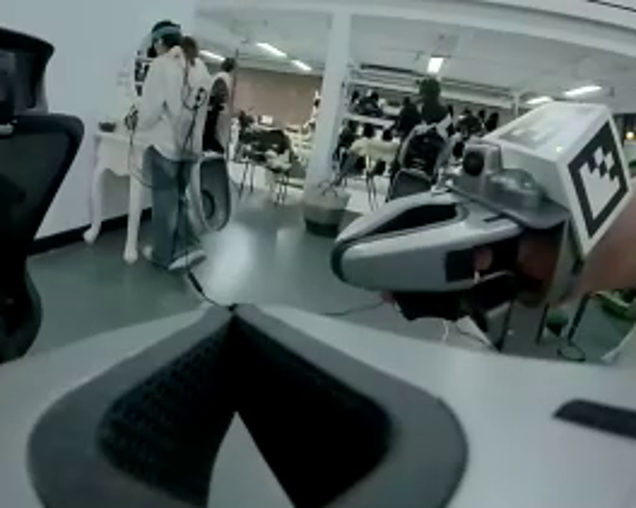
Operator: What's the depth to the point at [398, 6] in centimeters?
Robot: 311.8 cm
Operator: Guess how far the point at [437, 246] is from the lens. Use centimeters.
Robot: 19.8 cm
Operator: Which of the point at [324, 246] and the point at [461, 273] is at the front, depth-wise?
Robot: the point at [461, 273]
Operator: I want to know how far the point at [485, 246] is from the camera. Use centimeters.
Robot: 20.4 cm
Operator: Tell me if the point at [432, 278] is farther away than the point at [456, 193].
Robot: no
